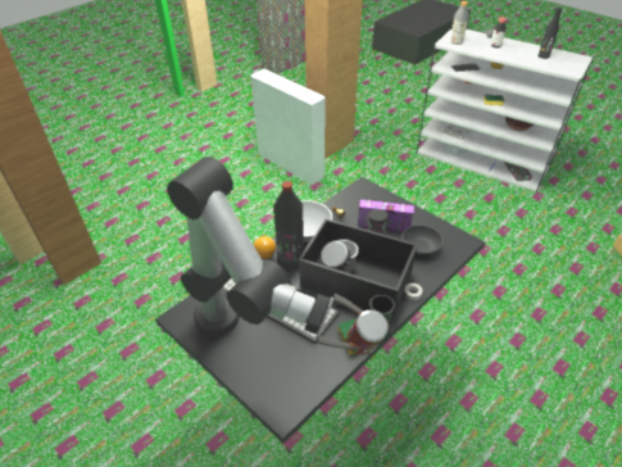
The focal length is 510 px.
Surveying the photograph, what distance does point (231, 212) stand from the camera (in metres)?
1.103

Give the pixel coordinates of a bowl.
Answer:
[425,239]

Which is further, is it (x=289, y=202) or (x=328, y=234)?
(x=328, y=234)

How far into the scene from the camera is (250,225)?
269.7 centimetres

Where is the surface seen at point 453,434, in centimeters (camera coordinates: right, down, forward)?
(52.6, 74.2, 183.8)

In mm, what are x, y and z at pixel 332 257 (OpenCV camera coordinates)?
(66, 73, 1507)

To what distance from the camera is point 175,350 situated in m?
2.119

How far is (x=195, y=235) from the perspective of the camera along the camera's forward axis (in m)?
1.187

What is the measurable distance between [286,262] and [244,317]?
505 millimetres

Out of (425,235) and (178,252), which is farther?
(178,252)

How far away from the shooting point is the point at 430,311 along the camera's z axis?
226.3 cm

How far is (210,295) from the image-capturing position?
1.313 metres

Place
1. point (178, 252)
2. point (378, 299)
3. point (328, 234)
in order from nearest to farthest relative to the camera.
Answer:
1. point (378, 299)
2. point (328, 234)
3. point (178, 252)

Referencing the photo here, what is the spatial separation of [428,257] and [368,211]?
25.1cm

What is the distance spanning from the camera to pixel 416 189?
2.909m

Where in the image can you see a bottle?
[289,227]

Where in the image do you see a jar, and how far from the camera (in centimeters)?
(377, 221), 164.4 centimeters

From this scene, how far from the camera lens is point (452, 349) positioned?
2112 millimetres

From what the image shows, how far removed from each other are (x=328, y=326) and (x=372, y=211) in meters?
0.435

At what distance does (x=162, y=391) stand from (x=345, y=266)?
985 millimetres
